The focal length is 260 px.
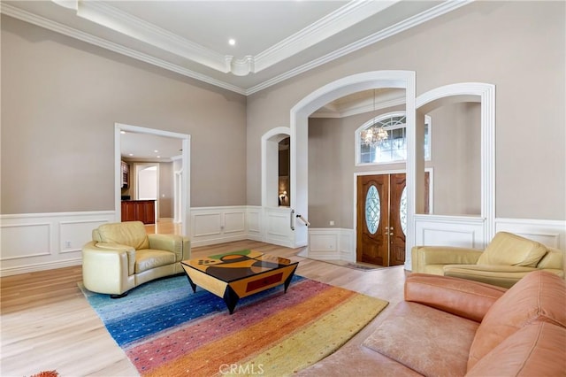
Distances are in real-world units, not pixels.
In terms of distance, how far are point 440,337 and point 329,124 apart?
267 inches

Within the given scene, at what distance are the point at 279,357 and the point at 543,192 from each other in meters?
3.47

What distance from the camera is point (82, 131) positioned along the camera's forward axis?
14.0 feet

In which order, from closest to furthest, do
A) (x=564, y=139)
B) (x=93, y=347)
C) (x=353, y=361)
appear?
(x=353, y=361) → (x=93, y=347) → (x=564, y=139)

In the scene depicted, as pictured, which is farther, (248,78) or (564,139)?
(248,78)

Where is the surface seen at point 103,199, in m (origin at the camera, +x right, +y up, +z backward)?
(-3.17, -0.19, -4.49)

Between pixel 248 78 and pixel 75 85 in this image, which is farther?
pixel 248 78

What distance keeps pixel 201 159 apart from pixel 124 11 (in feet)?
9.33

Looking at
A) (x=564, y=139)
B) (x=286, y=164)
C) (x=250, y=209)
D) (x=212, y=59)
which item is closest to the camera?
(x=564, y=139)

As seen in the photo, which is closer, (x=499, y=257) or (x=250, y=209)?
(x=499, y=257)

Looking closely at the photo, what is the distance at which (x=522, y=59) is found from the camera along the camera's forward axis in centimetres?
309

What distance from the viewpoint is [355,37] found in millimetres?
4238

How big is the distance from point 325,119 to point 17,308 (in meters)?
7.19

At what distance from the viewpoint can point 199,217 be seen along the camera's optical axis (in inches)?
225

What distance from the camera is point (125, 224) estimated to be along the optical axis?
380 centimetres

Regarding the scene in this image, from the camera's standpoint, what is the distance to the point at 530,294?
4.00 feet

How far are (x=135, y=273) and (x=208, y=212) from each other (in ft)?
9.01

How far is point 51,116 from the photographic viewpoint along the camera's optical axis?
400cm

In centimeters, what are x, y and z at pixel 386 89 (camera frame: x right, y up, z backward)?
(252, 240, -620)

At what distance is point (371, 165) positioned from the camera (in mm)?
6922

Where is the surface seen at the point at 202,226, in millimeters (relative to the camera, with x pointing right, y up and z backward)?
(-1815, -863, -5723)

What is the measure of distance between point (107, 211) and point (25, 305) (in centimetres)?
196

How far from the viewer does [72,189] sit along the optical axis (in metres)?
4.19
